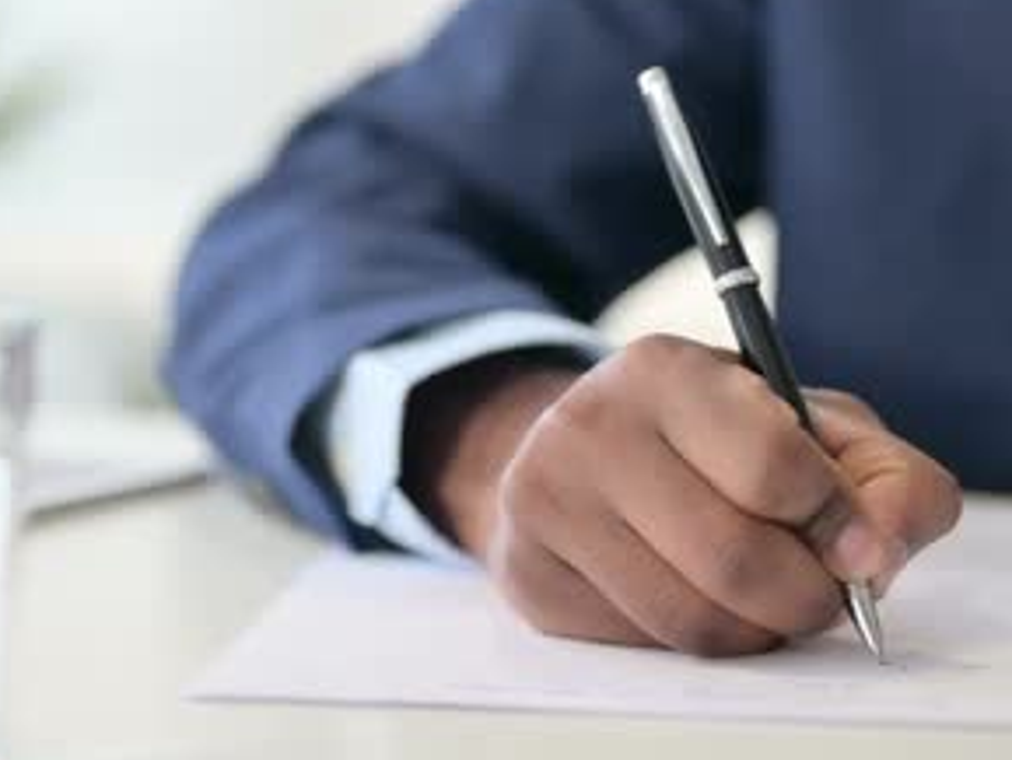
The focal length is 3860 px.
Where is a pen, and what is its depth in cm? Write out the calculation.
Location: (737, 295)
Opposite edges: (646, 71), (884, 660)
Apparent size = sqrt((884 - 646)**2 + (660 - 71)**2) = 635 px
Actual size ~ 14.4 cm
Distance = focal length * actual size / apparent size = 3860 * 14.4 / 635 = 87.5 cm
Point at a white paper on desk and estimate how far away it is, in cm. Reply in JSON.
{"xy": [810, 681], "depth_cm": 83.2}
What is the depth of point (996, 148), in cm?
120.6
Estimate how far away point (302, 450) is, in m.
1.020
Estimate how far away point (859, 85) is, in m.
1.223
